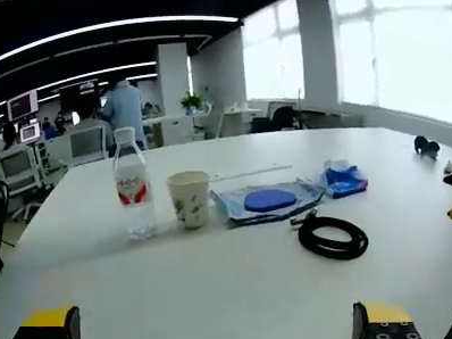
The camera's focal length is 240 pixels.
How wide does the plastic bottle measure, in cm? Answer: about 5.2 cm
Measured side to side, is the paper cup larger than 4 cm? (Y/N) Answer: Y
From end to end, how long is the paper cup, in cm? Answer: about 9.8 cm
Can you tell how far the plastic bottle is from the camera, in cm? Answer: about 34.0 cm
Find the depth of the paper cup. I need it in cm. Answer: about 36.5 cm
